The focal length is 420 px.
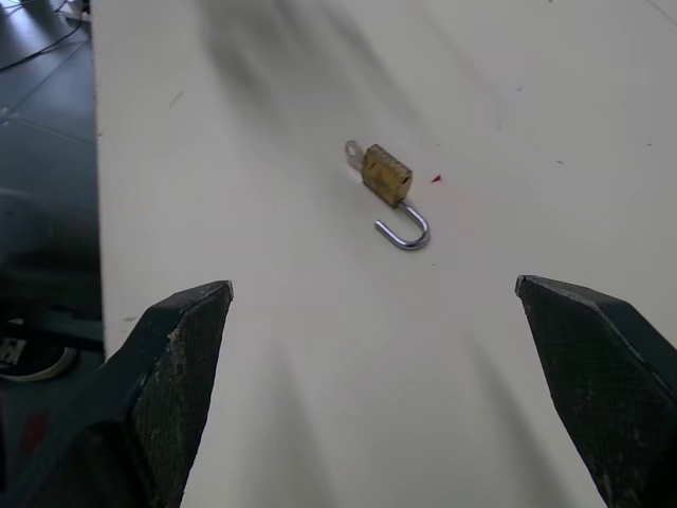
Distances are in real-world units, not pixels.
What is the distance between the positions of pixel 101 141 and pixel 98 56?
6.8 centimetres

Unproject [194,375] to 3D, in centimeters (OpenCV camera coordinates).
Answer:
(-2.6, 2.3, 7.7)

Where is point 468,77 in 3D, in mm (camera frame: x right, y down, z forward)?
(82, -107, 252)

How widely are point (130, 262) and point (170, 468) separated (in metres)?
0.138

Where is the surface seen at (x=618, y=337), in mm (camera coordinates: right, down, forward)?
(47, 14, 68)

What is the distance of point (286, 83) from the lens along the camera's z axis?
0.797 feet

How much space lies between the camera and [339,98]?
239 millimetres

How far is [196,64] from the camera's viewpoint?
247 millimetres

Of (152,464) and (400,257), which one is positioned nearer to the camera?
(152,464)

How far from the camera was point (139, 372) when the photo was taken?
0.062 meters

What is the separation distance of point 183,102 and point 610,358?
232 millimetres

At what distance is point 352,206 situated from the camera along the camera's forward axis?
0.203 meters

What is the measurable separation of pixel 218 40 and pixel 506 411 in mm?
255

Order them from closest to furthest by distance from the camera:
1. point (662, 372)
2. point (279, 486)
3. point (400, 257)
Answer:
point (662, 372), point (279, 486), point (400, 257)

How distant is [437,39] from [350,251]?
0.169 meters

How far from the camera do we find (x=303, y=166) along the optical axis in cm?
21.3

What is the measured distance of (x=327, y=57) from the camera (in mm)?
255

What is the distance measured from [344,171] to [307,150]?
0.077 feet

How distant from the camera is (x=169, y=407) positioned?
66 mm

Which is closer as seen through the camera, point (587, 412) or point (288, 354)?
point (587, 412)

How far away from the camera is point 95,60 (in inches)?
9.68

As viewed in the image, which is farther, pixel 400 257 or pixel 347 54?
pixel 347 54

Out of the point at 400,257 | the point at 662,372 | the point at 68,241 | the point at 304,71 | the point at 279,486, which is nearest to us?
the point at 662,372
